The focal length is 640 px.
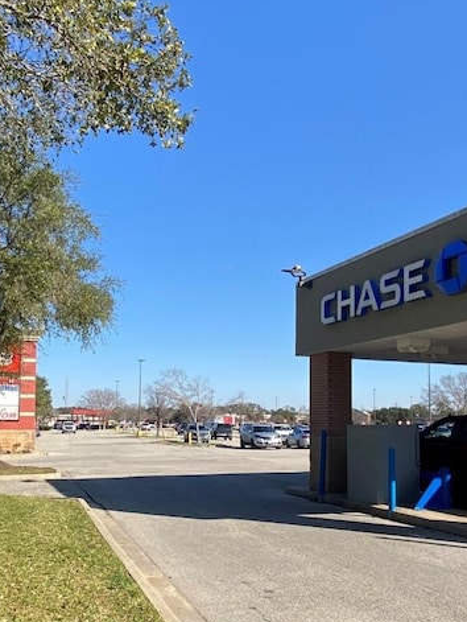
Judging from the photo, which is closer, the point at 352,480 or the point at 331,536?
the point at 331,536

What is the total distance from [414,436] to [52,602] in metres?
8.81

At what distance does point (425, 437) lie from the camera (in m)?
13.3

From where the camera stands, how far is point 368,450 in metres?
12.5

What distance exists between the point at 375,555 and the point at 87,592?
3.99 metres

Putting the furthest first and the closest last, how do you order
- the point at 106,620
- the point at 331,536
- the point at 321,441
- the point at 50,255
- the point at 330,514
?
the point at 50,255, the point at 321,441, the point at 330,514, the point at 331,536, the point at 106,620

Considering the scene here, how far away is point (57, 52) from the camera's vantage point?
5851mm

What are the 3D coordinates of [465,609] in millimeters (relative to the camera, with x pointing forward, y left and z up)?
(5760, -2138, -2757)

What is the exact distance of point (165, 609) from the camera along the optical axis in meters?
5.43

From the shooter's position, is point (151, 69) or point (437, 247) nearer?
point (151, 69)

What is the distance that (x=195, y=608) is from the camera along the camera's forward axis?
18.8 ft

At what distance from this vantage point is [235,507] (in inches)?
491

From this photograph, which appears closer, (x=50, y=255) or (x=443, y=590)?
(x=443, y=590)

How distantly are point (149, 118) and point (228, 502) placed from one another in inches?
365

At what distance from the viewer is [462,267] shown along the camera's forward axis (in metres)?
10.1

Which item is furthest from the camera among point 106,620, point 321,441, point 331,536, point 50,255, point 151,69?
point 50,255

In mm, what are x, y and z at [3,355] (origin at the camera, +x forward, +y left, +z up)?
(21084, 7758, -1537)

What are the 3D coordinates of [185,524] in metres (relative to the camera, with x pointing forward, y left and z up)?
(10.41, 0.81, -3.62)

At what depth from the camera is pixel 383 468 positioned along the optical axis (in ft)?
39.8

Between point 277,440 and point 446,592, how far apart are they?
38.7 meters

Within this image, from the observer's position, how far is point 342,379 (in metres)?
14.2

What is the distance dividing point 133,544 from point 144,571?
5.80 feet

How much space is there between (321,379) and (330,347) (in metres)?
0.84
